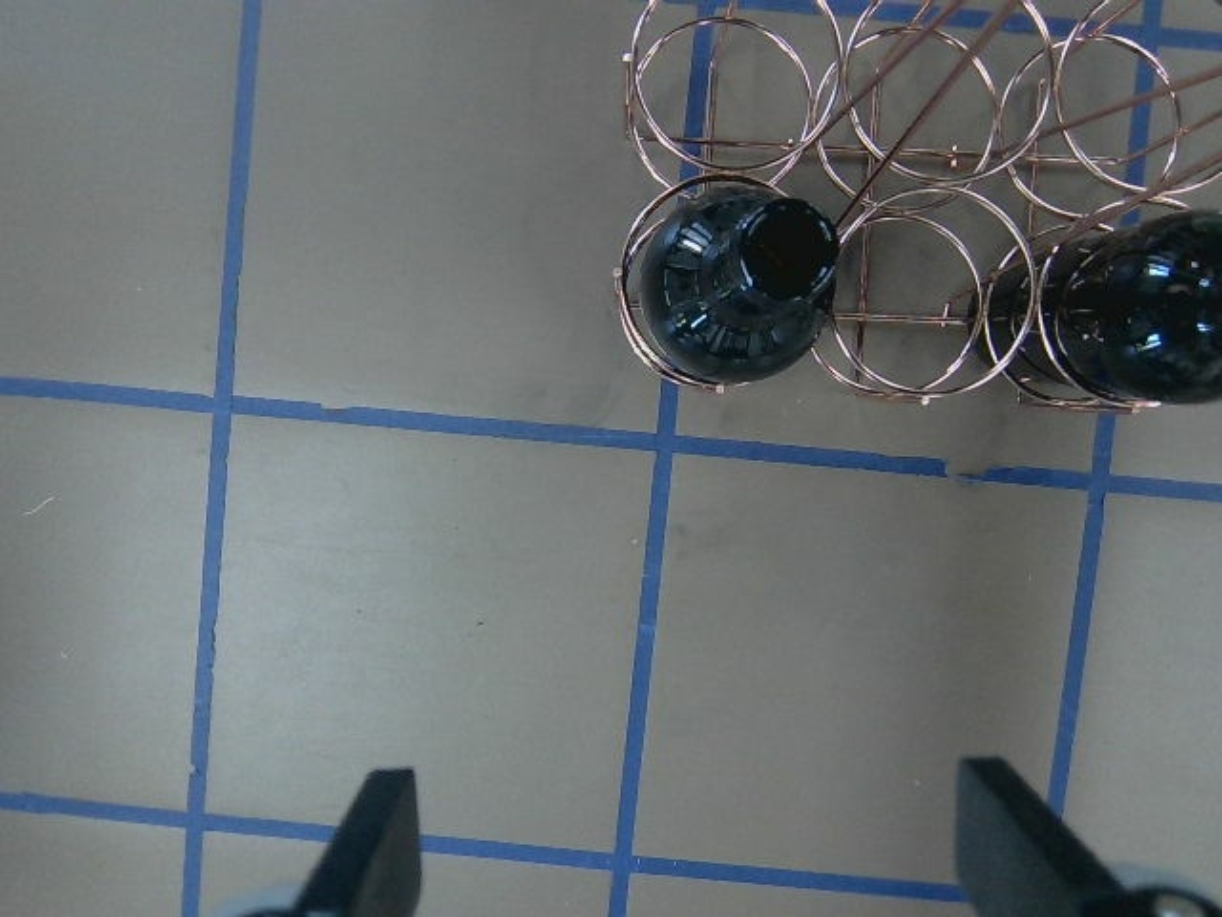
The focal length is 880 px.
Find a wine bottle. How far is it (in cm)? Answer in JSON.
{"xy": [739, 266], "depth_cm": 22.8}
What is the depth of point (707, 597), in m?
0.489
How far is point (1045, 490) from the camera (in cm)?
48.1
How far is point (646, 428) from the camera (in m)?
0.484
